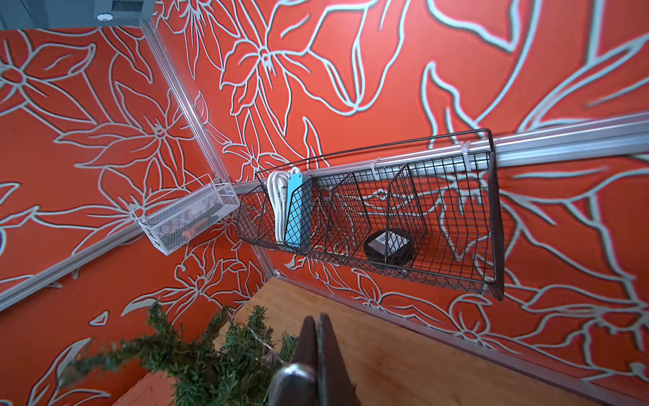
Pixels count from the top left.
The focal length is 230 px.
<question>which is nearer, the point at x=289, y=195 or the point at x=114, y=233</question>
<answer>The point at x=289, y=195</answer>
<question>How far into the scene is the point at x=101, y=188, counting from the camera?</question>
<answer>Around 0.643 m</answer>
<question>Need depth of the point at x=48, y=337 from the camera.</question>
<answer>Around 0.567 m</answer>
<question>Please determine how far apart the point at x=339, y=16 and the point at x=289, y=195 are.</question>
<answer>Around 0.325 m</answer>
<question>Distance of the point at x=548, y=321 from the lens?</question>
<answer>Around 0.379 m</answer>
